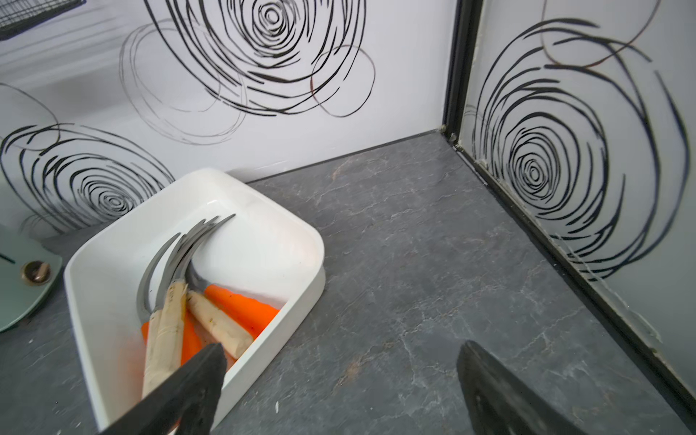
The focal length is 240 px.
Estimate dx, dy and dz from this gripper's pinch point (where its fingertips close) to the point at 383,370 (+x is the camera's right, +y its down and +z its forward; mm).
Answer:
(43, 99, 159)

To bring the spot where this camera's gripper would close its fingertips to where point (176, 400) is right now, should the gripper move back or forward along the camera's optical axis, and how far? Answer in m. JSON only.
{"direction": "back", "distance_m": 0.027}

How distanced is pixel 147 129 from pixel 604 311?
29.67 inches

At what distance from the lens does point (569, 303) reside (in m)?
0.26

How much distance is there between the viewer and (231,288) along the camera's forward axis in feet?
1.15

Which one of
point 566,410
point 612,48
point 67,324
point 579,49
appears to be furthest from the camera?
point 67,324

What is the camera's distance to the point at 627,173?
244 mm

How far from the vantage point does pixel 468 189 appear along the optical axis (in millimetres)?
389

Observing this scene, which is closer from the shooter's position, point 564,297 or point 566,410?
point 566,410

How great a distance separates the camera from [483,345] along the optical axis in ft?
0.82

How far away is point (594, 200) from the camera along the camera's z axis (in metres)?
0.28

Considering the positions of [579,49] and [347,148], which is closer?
[579,49]

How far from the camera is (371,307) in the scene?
0.30 m

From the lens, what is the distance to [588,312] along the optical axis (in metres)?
0.25

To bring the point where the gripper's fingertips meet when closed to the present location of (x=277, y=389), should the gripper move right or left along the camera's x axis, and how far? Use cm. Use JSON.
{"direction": "left", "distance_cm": 6.9}

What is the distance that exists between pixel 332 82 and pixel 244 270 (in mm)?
348

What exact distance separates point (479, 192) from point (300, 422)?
36.8 centimetres

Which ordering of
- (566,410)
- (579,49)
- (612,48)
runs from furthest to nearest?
(579,49) > (612,48) > (566,410)

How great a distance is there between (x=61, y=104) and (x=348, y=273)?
56.5 cm

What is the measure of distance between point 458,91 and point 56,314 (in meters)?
0.78

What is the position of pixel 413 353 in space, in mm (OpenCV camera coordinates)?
(76, 135, 259)

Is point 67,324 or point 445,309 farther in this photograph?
point 67,324

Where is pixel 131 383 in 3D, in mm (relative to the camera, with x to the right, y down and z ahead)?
(-222, 164, 257)

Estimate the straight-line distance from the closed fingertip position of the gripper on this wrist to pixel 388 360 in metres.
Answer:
0.19

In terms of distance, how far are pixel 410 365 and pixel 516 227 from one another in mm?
223

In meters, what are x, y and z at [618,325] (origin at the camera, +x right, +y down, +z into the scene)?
(0.313, 0.114, 0.275)

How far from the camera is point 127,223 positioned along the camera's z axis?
1.313 feet
